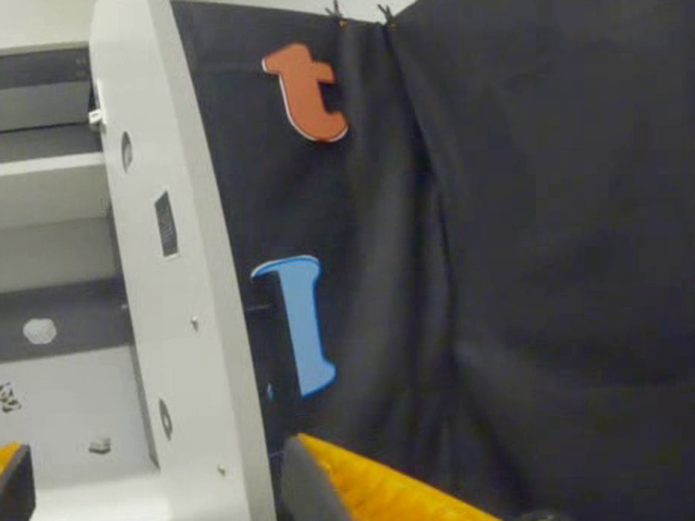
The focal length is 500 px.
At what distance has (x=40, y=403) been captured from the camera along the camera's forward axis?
592 mm

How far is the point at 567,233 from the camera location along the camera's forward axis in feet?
3.19

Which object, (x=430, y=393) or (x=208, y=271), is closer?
(x=208, y=271)

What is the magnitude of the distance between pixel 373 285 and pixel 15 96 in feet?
2.57

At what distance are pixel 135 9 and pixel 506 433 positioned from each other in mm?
1146

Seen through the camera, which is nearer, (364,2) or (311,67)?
(311,67)

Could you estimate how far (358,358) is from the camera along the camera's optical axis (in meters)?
0.99

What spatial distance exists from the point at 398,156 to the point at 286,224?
0.38 metres

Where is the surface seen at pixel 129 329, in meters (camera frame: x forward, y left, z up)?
(0.684, 0.329, -0.124)

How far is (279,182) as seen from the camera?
37.43 inches

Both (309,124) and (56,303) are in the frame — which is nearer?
(56,303)

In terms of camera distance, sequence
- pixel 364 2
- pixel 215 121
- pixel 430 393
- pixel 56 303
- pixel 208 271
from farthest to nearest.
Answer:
pixel 364 2, pixel 430 393, pixel 215 121, pixel 56 303, pixel 208 271

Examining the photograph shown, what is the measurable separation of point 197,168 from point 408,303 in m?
0.88

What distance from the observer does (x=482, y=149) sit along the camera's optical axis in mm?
1107

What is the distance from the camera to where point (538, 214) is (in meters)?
1.02

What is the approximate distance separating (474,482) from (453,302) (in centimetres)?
51.5

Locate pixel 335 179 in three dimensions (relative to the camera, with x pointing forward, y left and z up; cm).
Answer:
(104.2, 2.1, 19.5)

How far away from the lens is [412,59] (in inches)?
48.05

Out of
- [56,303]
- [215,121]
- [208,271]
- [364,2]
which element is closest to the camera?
[208,271]

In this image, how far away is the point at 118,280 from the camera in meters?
0.68

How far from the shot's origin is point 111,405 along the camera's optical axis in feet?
2.15

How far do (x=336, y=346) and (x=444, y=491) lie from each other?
1.817ft

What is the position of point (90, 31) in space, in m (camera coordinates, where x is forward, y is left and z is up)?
(0.454, 0.278, 0.314)
